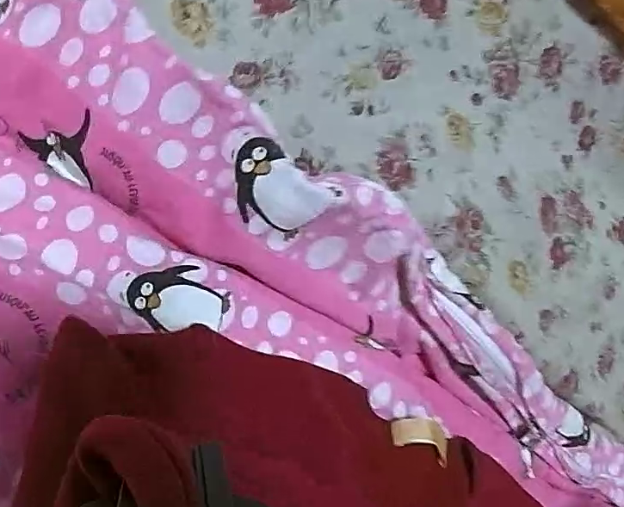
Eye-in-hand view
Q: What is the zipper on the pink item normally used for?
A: Fastening
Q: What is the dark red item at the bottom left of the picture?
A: A piece of fabric or clothing
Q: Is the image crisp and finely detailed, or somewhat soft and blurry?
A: Somewhat soft and blurry
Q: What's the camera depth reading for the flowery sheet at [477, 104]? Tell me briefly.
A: The camera is separated from the flowery sheet at [477, 104] by 13.0 in.
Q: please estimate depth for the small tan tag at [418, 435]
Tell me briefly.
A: The depth of the small tan tag at [418, 435] is 11.3 in.
